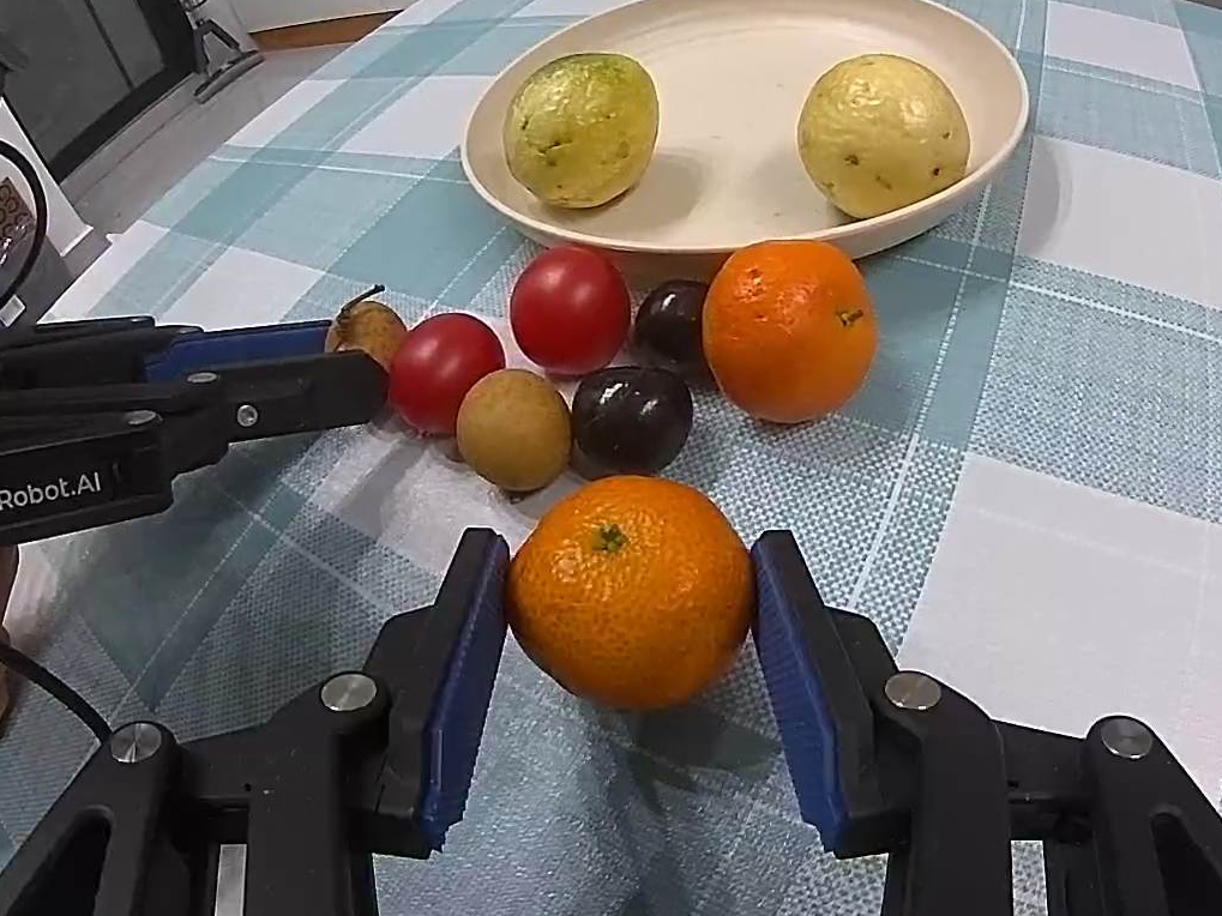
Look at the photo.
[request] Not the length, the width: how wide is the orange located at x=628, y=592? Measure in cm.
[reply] 3.7
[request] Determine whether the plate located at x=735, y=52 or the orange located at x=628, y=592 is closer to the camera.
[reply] orange
